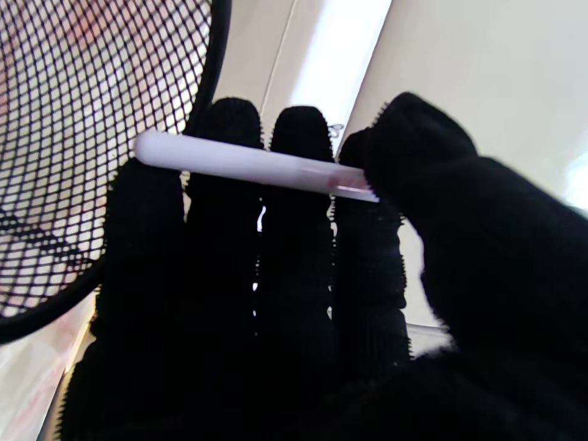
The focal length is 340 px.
the spot at (498, 100) depth estimate (cm):
29.6
the spot at (473, 43) observed depth (cm):
29.1
farther from camera (the spot at (350, 71) vs the spot at (320, 139)):
spot at (350, 71)
depth to the spot at (358, 63) (cm):
30.9
depth to the spot at (318, 78) (cm):
30.9
the spot at (270, 181) camera range (cm):
9.1
